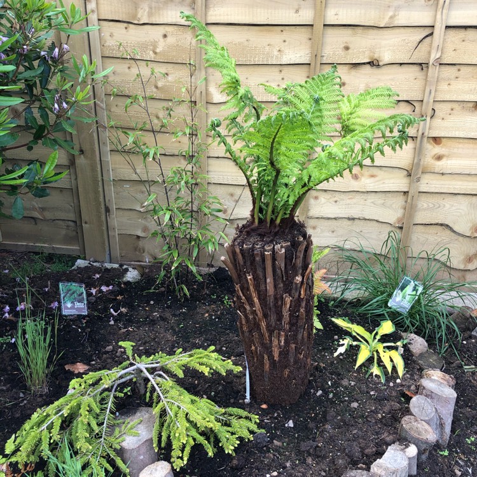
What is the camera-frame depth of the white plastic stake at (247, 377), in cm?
195.9
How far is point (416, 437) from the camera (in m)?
1.70
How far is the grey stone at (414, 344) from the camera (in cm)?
235.2
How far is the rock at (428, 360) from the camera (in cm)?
227.7
